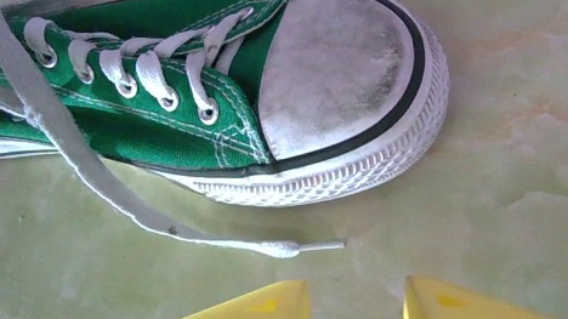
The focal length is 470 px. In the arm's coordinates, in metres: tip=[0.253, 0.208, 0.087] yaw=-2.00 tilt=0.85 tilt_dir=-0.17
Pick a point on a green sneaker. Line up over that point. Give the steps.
Green sneaker: at (262, 90)
Going straight down, the gripper lands at: (420, 301)
Error right in the image ≈ -0.040 m
Error up in the image ≈ 0.065 m
Image right, in the arm's axes = (cos(yaw), sin(yaw)) = (cos(-2.00), sin(-2.00)) = (-0.416, -0.909)
Image up, in the arm's axes = (-sin(yaw), cos(yaw)) = (0.909, -0.416)
Move = error right × image right + error up × image up = -0.040 × (-0.416, -0.909) + 0.065 × (0.909, -0.416) = (0.076, 0.009) m
Target = tip + move = (0.253, 0.208) + (0.076, 0.009) = (0.329, 0.217) m
Distance to move = √(0.076² + 0.009²) = 0.077 m
Lined up before the move (within 0.02 m)? 0.077 ≥ 0.02, so no
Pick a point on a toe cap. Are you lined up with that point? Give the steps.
Toe cap: at (338, 69)
Going straight down, the gripper lands at: (420, 301)
Error right in the image ≈ -0.014 m
Error up in the image ≈ 0.069 m
Image right, in the arm's axes = (cos(yaw), sin(yaw)) = (cos(-2.00), sin(-2.00)) = (-0.416, -0.909)
Image up, in the arm's axes = (-sin(yaw), cos(yaw)) = (0.909, -0.416)
Move = error right × image right + error up × image up = -0.014 × (-0.416, -0.909) + 0.069 × (0.909, -0.416) = (0.069, -0.016) m
Target = tip + move = (0.253, 0.208) + (0.069, -0.016) = (0.322, 0.192) m
Distance to move = √(0.069² + (-0.016)²) = 0.071 m
Lined up (within 0.02 m)? 0.071 ≥ 0.02, so no
